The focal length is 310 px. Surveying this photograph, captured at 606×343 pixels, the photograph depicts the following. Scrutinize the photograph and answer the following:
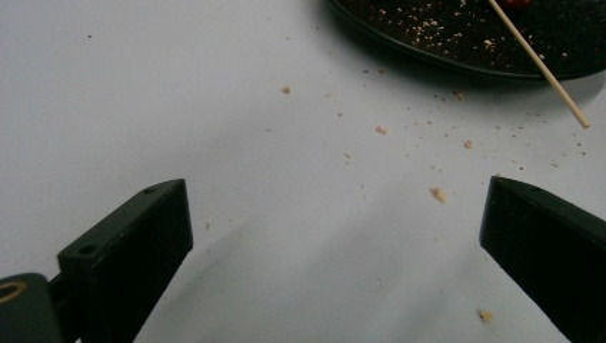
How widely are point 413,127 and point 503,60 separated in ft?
0.225

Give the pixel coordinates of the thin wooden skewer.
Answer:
(565, 97)

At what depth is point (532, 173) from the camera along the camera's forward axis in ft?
0.485

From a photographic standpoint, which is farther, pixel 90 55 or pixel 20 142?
pixel 90 55

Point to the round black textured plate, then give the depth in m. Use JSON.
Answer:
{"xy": [399, 46], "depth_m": 0.160}

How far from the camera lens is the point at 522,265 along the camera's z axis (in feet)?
0.255

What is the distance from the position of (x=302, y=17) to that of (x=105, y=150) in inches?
5.76

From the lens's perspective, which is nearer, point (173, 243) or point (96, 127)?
point (173, 243)

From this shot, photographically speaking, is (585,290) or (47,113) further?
(47,113)

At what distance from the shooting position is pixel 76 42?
0.178m

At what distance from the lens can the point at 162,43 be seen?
0.597 feet

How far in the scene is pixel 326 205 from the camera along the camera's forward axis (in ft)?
0.429

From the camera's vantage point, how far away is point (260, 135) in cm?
14.9

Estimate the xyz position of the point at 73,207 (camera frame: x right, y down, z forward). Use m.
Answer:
(-0.091, 0.014, 0.122)

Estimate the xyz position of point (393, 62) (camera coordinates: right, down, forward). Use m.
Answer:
(0.055, -0.067, 0.188)

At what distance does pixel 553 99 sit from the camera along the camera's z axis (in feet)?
0.589

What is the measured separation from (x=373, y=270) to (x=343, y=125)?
7.3cm

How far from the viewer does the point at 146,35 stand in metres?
0.185

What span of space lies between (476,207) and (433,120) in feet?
0.169
